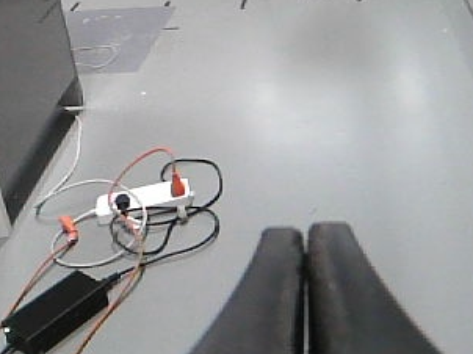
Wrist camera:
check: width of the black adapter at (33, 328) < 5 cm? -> No.
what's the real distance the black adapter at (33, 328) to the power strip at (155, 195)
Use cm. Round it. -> 45 cm.
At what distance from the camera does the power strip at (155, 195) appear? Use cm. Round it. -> 176 cm.
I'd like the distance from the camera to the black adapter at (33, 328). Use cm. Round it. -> 137 cm.
